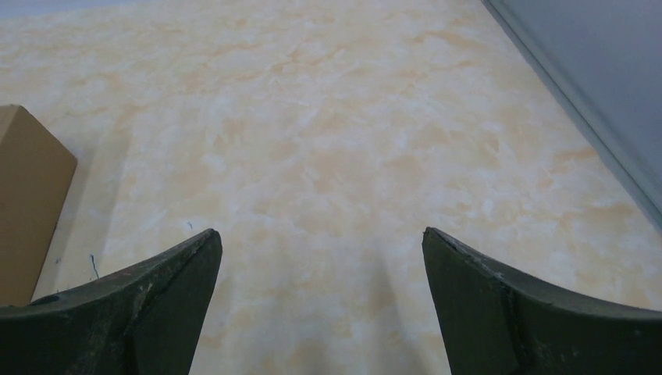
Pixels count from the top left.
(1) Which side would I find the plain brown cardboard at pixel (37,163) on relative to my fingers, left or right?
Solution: Left
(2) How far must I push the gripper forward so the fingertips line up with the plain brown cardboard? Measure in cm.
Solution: ~8.8 cm
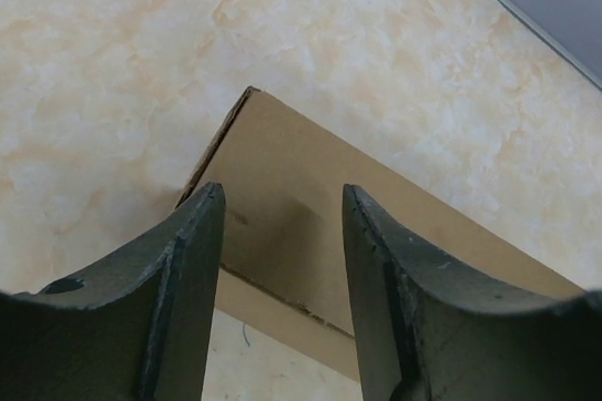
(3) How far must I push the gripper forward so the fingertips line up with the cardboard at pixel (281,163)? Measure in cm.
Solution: ~2.4 cm
